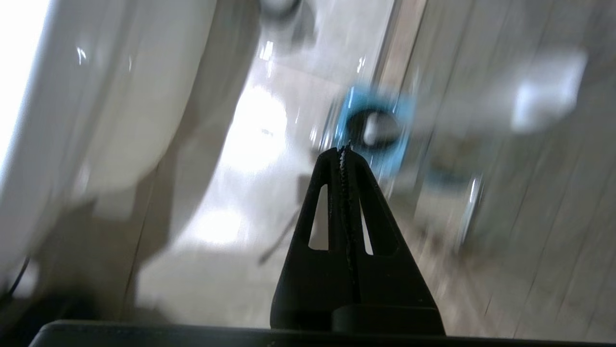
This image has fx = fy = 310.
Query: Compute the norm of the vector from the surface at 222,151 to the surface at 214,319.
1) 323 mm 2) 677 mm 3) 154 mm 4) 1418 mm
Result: 1
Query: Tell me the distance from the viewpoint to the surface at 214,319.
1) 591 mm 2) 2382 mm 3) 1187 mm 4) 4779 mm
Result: 1
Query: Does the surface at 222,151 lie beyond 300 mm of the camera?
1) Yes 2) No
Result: 1
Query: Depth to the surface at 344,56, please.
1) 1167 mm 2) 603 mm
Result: 2
